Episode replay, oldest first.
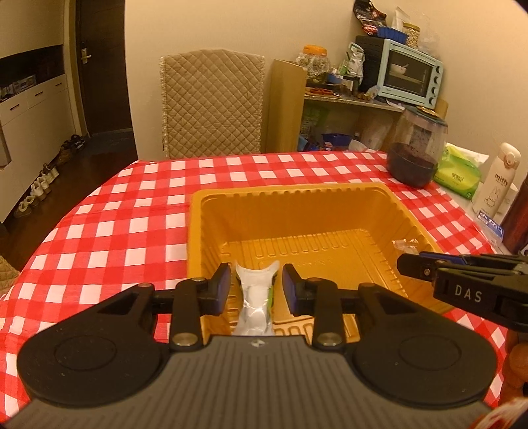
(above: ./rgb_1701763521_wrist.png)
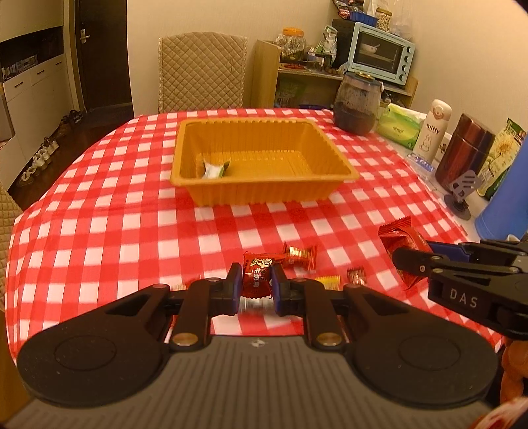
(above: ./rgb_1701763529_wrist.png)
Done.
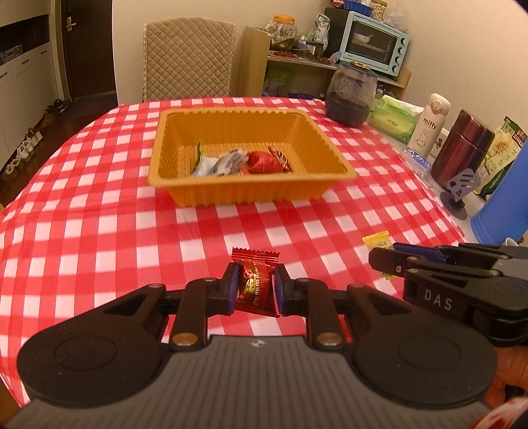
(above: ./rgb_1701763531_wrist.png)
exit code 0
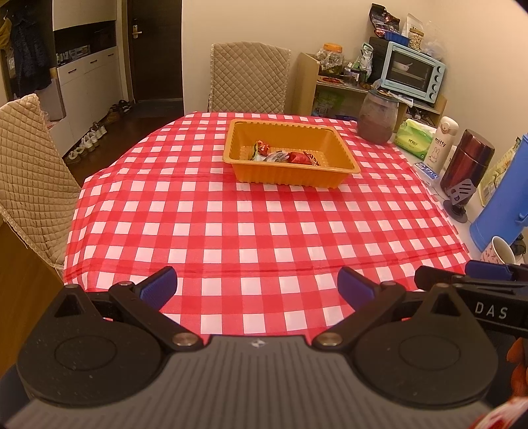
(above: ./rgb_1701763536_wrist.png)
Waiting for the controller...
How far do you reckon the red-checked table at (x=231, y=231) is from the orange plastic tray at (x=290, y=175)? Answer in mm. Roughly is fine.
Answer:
About 168 mm.
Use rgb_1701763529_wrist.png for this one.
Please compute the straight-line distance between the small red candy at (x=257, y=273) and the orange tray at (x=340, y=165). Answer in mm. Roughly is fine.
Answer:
About 306 mm.
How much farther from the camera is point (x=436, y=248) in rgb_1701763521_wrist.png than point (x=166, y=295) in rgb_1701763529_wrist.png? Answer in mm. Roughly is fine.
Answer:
140 mm.
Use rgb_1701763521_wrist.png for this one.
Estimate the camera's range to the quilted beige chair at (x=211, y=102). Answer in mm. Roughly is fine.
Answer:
About 943 mm.
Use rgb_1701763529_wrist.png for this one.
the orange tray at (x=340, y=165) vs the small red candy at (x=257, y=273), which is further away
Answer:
The orange tray.
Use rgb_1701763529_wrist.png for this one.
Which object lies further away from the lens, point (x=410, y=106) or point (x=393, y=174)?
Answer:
Point (x=410, y=106).
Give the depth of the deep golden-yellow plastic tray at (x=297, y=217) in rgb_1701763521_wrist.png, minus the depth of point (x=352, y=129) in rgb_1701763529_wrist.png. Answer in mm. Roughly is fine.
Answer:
-295 mm.
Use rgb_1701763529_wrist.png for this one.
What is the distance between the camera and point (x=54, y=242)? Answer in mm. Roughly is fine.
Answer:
About 275 mm.
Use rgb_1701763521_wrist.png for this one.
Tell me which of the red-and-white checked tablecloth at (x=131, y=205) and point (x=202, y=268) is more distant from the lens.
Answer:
The red-and-white checked tablecloth at (x=131, y=205).
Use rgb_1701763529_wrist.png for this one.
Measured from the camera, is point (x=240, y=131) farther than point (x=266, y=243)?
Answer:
Yes.
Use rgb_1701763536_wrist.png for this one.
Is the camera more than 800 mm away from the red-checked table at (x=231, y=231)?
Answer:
No.
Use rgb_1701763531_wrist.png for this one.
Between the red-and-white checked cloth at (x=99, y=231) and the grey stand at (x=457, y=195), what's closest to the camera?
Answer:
The red-and-white checked cloth.
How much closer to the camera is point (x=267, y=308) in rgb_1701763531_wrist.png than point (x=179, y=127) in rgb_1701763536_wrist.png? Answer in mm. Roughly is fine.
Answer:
550 mm.
